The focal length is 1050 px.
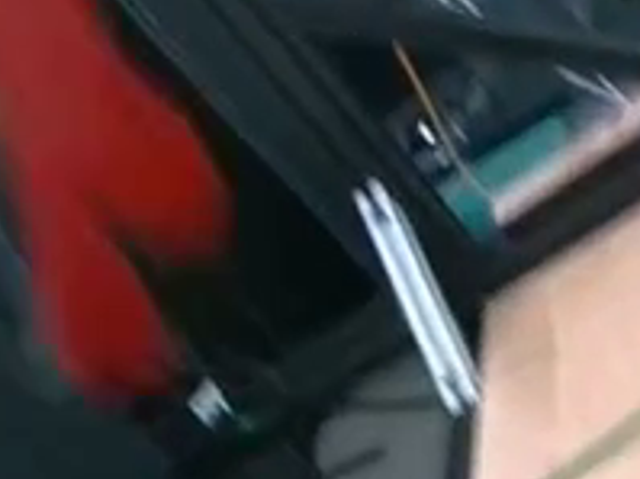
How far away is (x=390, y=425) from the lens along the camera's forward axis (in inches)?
106.48

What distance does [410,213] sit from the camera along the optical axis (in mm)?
656

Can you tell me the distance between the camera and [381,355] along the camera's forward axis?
2.361 feet

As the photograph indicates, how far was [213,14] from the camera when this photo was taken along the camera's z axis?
626mm

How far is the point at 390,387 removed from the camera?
71.7 cm

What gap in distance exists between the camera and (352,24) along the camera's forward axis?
0.624 m

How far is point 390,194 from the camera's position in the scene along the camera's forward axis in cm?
65.3

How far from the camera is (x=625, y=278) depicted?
0.571 metres

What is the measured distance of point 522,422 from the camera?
1.716 feet
